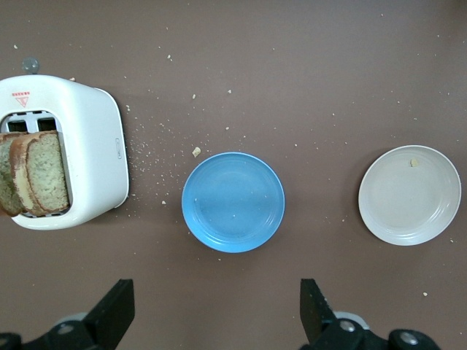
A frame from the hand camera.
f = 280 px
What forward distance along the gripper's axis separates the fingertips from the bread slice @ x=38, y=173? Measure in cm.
19.8 cm
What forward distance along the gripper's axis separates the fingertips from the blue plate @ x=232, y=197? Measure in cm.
39.6 cm
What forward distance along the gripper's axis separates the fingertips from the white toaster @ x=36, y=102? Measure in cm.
23.4 cm
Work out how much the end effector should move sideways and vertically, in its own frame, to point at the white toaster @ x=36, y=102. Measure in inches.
left by 10.4 in and up by 5.8 in
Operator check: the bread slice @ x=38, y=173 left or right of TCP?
left
